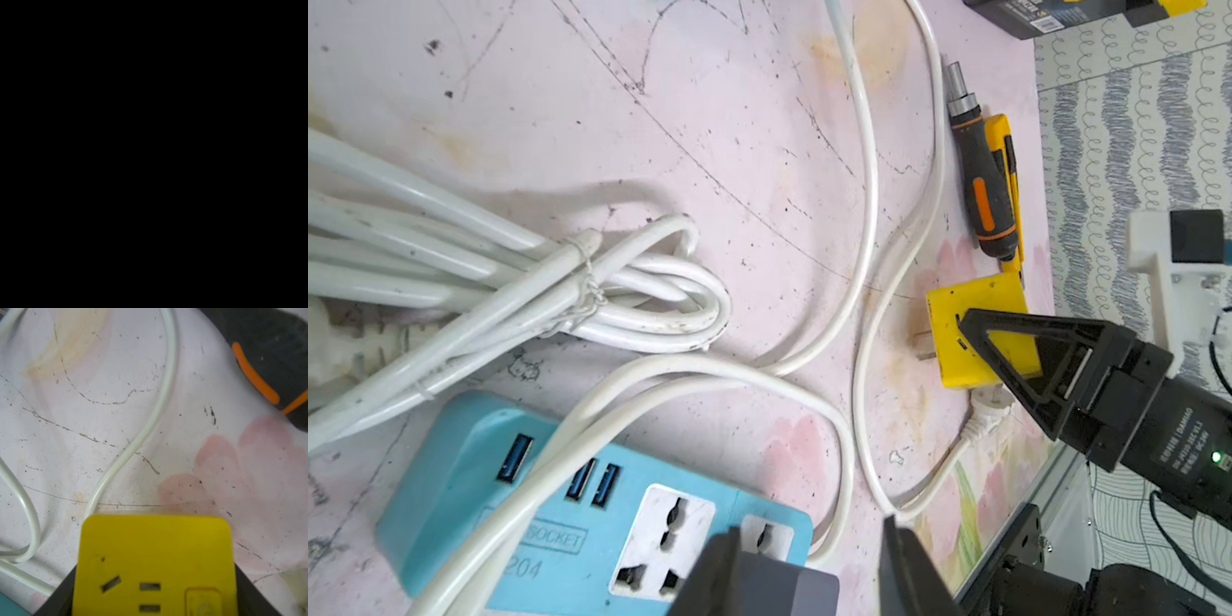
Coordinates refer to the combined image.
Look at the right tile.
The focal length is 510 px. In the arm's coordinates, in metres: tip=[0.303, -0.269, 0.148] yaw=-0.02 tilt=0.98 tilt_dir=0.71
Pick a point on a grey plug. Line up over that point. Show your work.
Grey plug: pixel (790, 609)
Going straight down, the gripper lands at: (578, 468)
Gap right in the image ≈ 0.067 m
Gap up in the image ≈ -0.054 m
Image right, in the arm's axes = (cos(yaw), sin(yaw)) = (cos(-0.02), sin(-0.02)) = (1.000, -0.020)
Image up, in the arm's axes = (-sin(yaw), cos(yaw)) = (0.020, 1.000)
Move = gap right × image right + gap up × image up = 0.067 × (1.000, -0.020) + (-0.054) × (0.020, 1.000) = (0.066, -0.055) m
Target = tip + move = (0.303, -0.269) + (0.066, -0.055) = (0.369, -0.324) m
Distance to move = √(0.066² + (-0.055)²) = 0.086 m
Lined up to begin with (within 0.02 m)? 0.086 ≥ 0.02, so no
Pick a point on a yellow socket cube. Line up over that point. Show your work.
Yellow socket cube: pixel (964, 367)
Going straight down, the gripper lands at: (578, 468)
Gap right in the image ≈ 0.257 m
Gap up in the image ≈ 0.019 m
Image right, in the arm's axes = (cos(yaw), sin(yaw)) = (cos(-0.02), sin(-0.02)) = (1.000, -0.020)
Image up, in the arm's axes = (-sin(yaw), cos(yaw)) = (0.020, 1.000)
Move = gap right × image right + gap up × image up = 0.257 × (1.000, -0.020) + 0.019 × (0.020, 1.000) = (0.257, 0.014) m
Target = tip + move = (0.303, -0.269) + (0.257, 0.014) = (0.560, -0.255) m
Distance to move = √(0.257² + 0.014²) = 0.257 m
Lined up to begin with (within 0.02 m)? 0.257 ≥ 0.02, so no
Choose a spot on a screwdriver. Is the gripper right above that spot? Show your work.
Screwdriver: pixel (982, 185)
Going straight down, the gripper lands at: (578, 468)
Gap right in the image ≈ 0.318 m
Gap up in the image ≈ 0.152 m
Image right, in the arm's axes = (cos(yaw), sin(yaw)) = (cos(-0.02), sin(-0.02)) = (1.000, -0.020)
Image up, in the arm's axes = (-sin(yaw), cos(yaw)) = (0.020, 1.000)
Move = gap right × image right + gap up × image up = 0.318 × (1.000, -0.020) + 0.152 × (0.020, 1.000) = (0.321, 0.146) m
Target = tip + move = (0.303, -0.269) + (0.321, 0.146) = (0.624, -0.123) m
Distance to move = √(0.321² + 0.146²) = 0.353 m
Lined up (within 0.02 m)? 0.353 ≥ 0.02, so no
